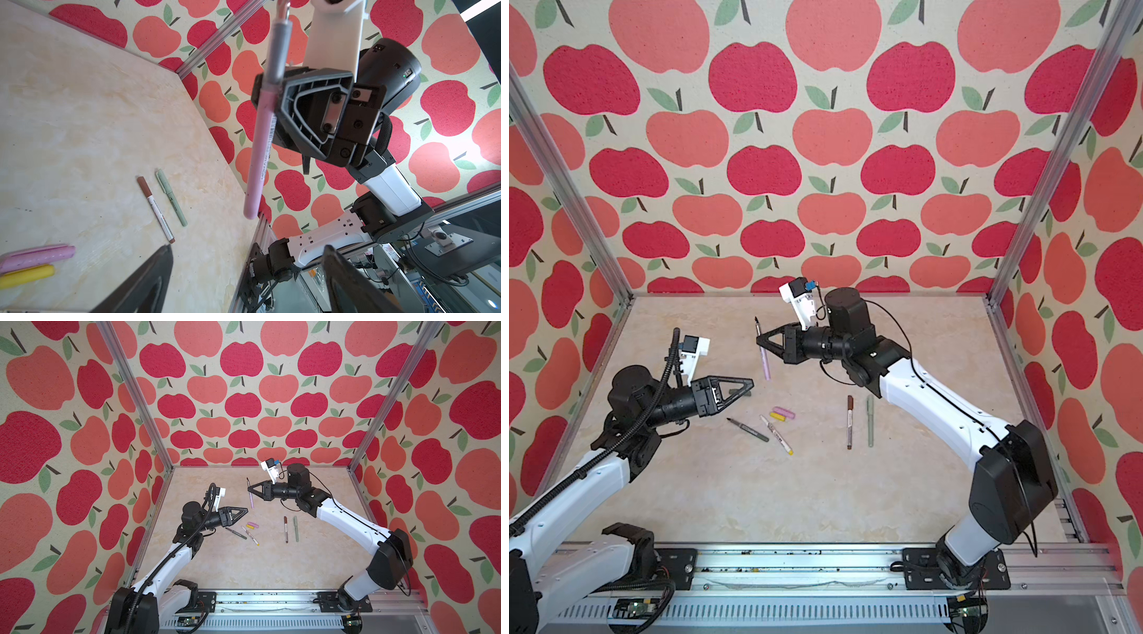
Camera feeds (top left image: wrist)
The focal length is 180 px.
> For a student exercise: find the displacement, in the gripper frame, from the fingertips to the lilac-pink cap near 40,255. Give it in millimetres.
left: 233, down: 99, forward: 71
